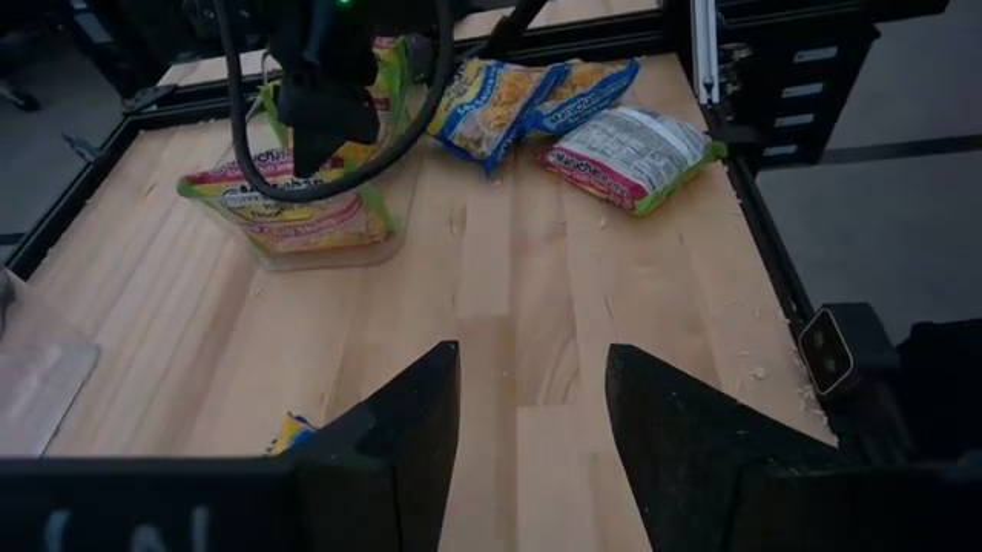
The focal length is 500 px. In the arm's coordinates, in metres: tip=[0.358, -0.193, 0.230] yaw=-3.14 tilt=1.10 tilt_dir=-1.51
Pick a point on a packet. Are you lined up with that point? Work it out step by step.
Packet: pixel (635, 152)
Spot straight below the gripper: below the image
Gap right in the image ≈ 0.095 m
Gap up in the image ≈ 0.320 m
Image right, in the arm's axes = (cos(yaw), sin(yaw)) = (cos(-3.14), sin(-3.14)) = (-1.000, -0.002)
Image up, in the arm's axes = (-sin(yaw), cos(yaw)) = (0.002, -1.000)
Move = gap right × image right + gap up × image up = 0.095 × (-1.000, -0.002) + 0.320 × (0.002, -1.000) = (-0.094, -0.320) m
Goal = tip + move = (0.358, -0.193) + (-0.094, -0.320) = (0.264, -0.513) m
Distance to move = √((-0.094)² + (-0.320)²) = 0.334 m
Lined up (within 0.02 m)? 0.334 ≥ 0.02, so no
